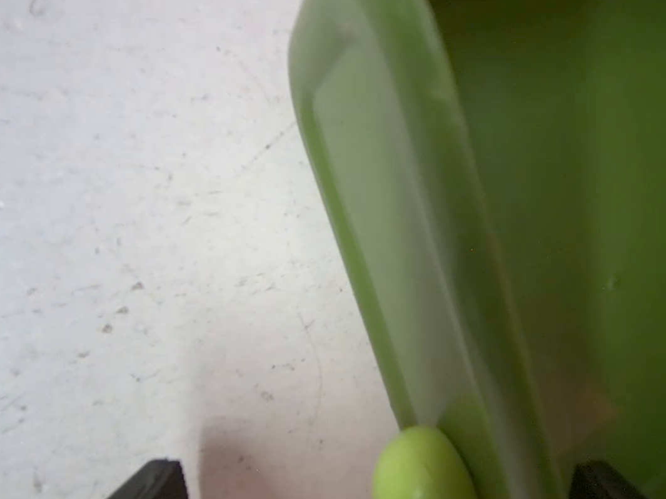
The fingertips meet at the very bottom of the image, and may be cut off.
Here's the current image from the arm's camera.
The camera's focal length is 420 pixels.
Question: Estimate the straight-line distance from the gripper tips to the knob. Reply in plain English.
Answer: Close to 9 millimeters.

